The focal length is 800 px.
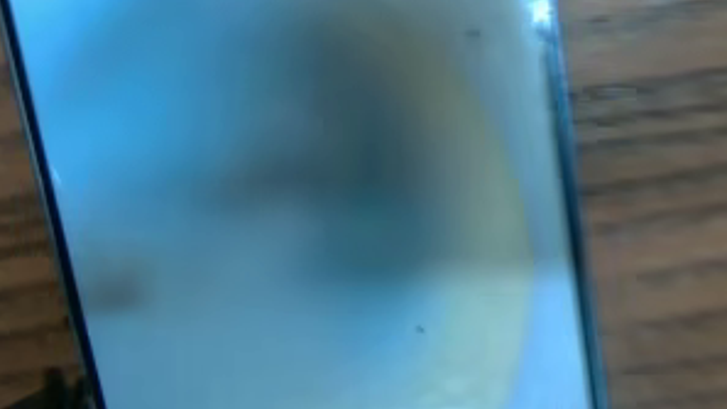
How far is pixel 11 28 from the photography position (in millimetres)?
116

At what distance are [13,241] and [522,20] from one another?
0.083 metres

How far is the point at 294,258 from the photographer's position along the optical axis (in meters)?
0.118

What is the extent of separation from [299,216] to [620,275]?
51mm

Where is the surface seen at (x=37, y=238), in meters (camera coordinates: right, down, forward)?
(-0.048, 0.005, 0.129)

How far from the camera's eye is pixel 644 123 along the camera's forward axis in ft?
0.386

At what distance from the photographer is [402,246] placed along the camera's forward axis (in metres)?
0.117

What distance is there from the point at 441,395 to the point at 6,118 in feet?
0.251

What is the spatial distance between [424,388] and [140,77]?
6.0cm

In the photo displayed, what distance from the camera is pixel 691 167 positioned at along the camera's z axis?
11.8cm

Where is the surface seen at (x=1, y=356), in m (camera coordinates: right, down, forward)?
(-0.055, 0.023, 0.133)

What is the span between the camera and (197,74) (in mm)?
114

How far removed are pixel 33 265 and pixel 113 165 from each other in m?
0.024

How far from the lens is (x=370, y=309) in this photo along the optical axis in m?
0.119

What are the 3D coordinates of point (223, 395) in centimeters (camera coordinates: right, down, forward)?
(-2.0, 2.8, 12.3)

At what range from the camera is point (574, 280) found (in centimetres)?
11.9

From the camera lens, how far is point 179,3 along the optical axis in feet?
0.368

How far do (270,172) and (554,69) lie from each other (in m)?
0.044
